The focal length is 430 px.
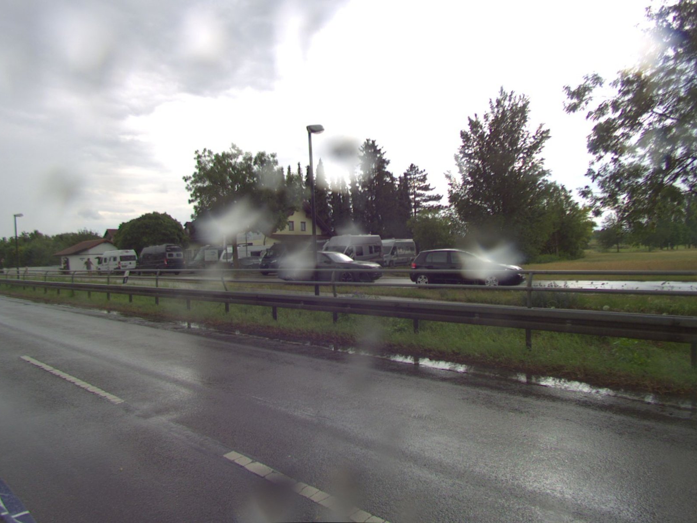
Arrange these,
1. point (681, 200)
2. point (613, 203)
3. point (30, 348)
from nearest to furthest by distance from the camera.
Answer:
point (30, 348) → point (681, 200) → point (613, 203)

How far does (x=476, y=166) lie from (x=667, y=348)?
1111 inches

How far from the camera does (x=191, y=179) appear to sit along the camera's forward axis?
34.5 metres

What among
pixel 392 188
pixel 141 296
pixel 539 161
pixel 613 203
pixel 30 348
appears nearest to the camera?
pixel 30 348

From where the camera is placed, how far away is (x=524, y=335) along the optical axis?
26.3ft

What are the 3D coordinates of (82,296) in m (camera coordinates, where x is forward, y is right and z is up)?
(20.53, -12.93, -1.64)

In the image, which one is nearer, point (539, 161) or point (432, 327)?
point (432, 327)

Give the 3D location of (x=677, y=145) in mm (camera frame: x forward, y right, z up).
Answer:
(16448, 12029, 4139)

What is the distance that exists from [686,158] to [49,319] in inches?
945

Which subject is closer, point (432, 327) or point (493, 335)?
point (493, 335)

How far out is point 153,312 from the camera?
12720 millimetres

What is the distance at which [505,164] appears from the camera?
3032 centimetres

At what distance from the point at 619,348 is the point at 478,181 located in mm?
29941

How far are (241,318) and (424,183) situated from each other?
65.0 metres

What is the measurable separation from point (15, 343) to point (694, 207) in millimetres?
25591

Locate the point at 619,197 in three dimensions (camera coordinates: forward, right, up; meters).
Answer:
(19.52, 11.80, 2.70)

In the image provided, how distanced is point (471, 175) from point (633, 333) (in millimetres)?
29496

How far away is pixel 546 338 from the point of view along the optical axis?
7.80m

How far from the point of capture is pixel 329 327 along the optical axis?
30.2 ft

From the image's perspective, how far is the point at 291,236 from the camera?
52816 millimetres

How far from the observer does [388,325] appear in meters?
9.46

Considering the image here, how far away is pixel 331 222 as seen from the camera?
211ft

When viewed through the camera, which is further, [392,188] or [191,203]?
[392,188]
